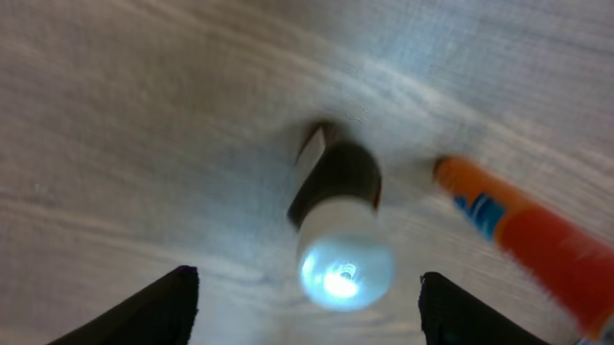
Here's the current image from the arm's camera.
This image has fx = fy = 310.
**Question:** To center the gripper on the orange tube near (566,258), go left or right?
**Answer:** right

